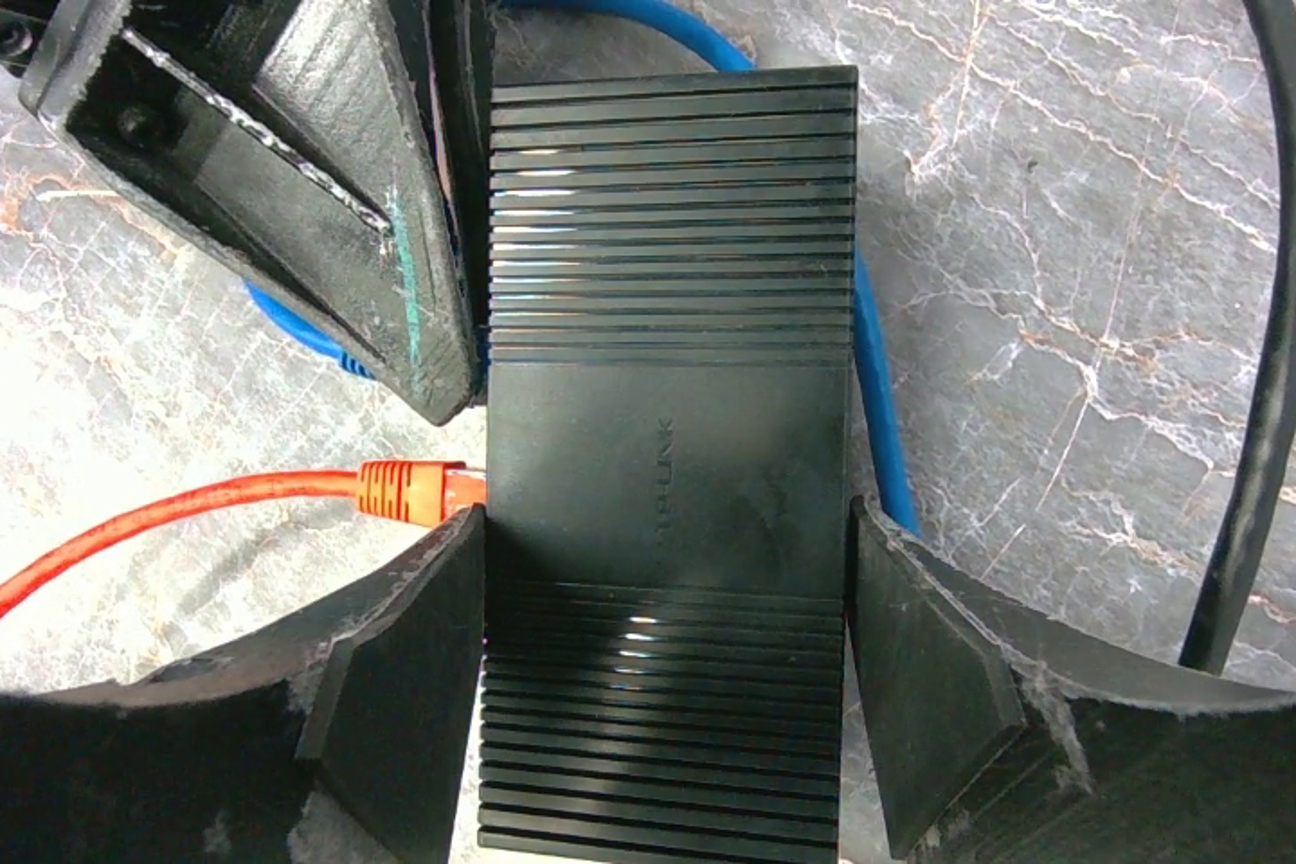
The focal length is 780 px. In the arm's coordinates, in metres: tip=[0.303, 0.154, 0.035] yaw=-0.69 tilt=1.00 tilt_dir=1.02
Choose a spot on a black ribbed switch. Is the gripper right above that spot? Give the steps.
Black ribbed switch: pixel (666, 432)
Spot straight below the gripper: (670, 521)
Error right in the picture ≈ 0.003 m
Error up in the picture ≈ 0.015 m
Picture right, in the arm's axes = (cos(yaw), sin(yaw)) = (cos(-0.69), sin(-0.69)) = (0.771, -0.637)
Picture up, in the arm's axes = (-sin(yaw), cos(yaw)) = (0.637, 0.771)
Move = error right · picture right + error up · picture up = 0.003 · (0.771, -0.637) + 0.015 · (0.637, 0.771) = (0.012, 0.010) m
Target = tip + move = (0.303, 0.154) + (0.012, 0.010) = (0.315, 0.164) m
Length of the move = √(0.012² + 0.010²) = 0.016 m
Lined up (within 0.02 m)? 0.016 < 0.02, so yes
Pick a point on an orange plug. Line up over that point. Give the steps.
Orange plug: pixel (409, 488)
Spot straight below the gripper: (670, 521)
Error right in the picture ≈ -0.053 m
Error up in the picture ≈ 0.007 m
Picture right, in the arm's axes = (cos(yaw), sin(yaw)) = (cos(-0.69), sin(-0.69)) = (0.771, -0.637)
Picture up, in the arm's axes = (-sin(yaw), cos(yaw)) = (0.637, 0.771)
Move = error right · picture right + error up · picture up = -0.053 · (0.771, -0.637) + 0.007 · (0.637, 0.771) = (-0.036, 0.039) m
Target = tip + move = (0.303, 0.154) + (-0.036, 0.039) = (0.267, 0.193) m
Length of the move = √((-0.036)² + 0.039²) = 0.053 m
Lined up before moving (within 0.02 m)? 0.053 ≥ 0.02, so no
